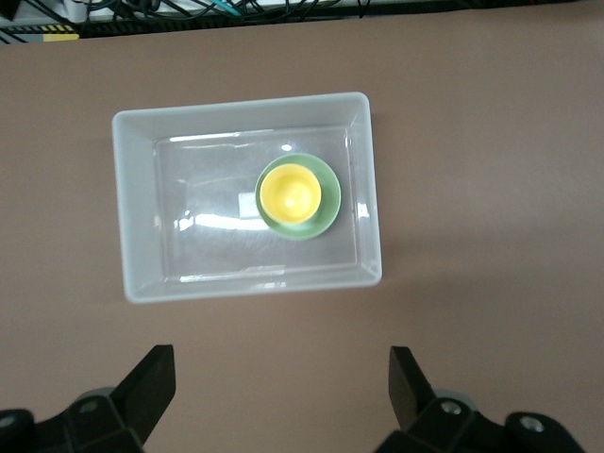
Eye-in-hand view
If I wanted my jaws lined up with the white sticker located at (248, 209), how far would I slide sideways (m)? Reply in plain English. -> The arm's lateral step to align the jaws with the white sticker located at (248, 209) is 0.076 m to the left.
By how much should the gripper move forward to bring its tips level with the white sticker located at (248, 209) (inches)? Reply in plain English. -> Only counting the approach direction, the white sticker located at (248, 209) is forward of the fingertip plane by 15.6 in.
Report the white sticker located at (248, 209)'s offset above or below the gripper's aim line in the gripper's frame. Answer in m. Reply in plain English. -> The up/down offset of the white sticker located at (248, 209) from the tool axis, in the end effector's frame, is 0.059 m up.
